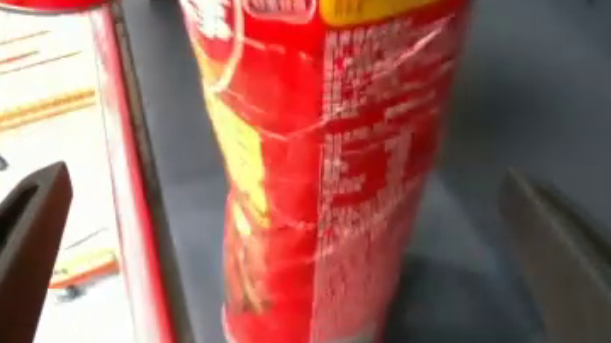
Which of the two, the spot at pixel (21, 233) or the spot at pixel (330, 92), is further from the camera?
the spot at pixel (330, 92)

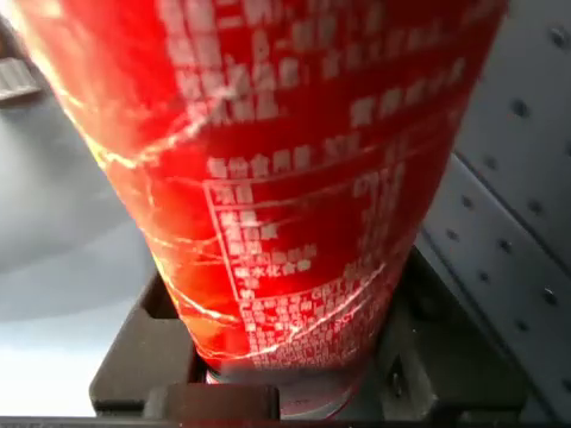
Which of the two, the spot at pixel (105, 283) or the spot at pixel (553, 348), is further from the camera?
the spot at pixel (105, 283)

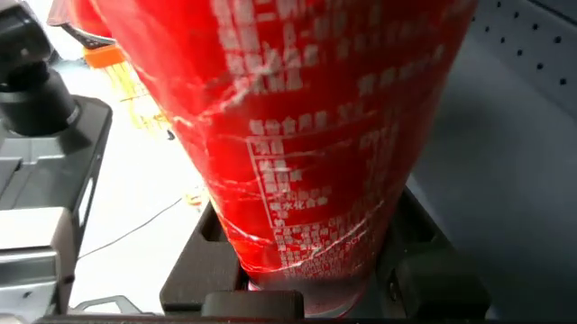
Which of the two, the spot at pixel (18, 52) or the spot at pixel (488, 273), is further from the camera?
the spot at pixel (18, 52)

